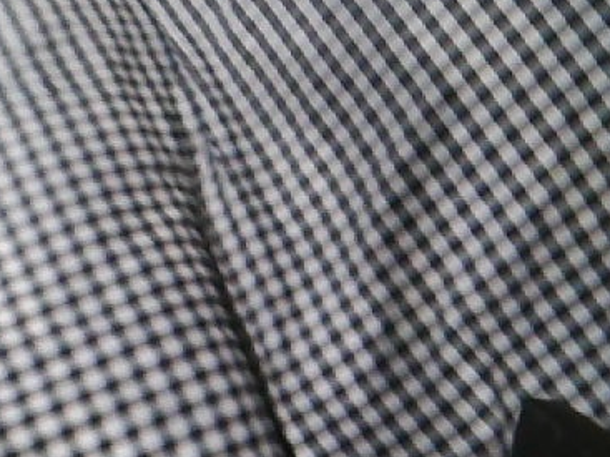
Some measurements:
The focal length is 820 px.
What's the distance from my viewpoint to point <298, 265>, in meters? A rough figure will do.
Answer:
approx. 0.72 m
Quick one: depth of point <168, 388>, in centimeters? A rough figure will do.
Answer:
approx. 60 cm
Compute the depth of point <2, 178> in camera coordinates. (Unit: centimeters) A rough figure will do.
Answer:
approx. 67 cm
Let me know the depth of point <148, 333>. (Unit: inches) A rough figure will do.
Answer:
approx. 24 in
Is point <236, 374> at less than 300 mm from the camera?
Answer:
no
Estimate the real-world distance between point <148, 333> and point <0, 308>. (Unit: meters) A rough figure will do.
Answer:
approx. 0.12 m
